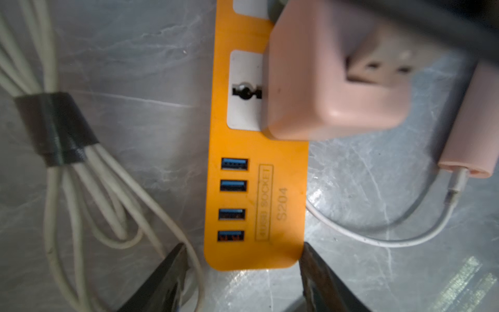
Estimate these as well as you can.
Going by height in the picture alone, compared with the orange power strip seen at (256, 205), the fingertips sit lower.
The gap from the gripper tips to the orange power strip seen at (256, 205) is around 3.0 centimeters.
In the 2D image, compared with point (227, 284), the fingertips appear higher.
